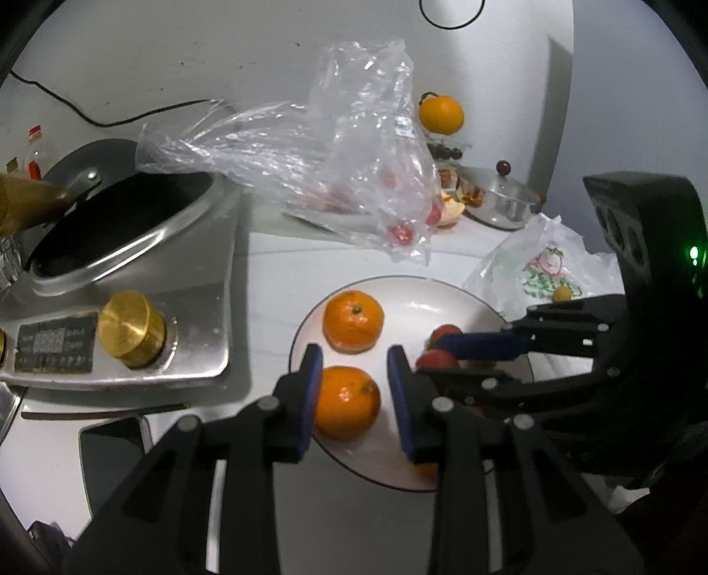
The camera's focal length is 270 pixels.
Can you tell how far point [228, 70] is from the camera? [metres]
Point [228, 70] sits about 0.349 m away.
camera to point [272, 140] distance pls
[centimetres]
Close to 31.3 cm.
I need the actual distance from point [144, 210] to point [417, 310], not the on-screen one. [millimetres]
I get 304 mm.
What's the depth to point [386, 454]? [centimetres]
It's about 14.3 cm away.
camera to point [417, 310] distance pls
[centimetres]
Roughly 23.6 cm from the viewpoint.
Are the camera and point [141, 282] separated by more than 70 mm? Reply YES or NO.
YES.
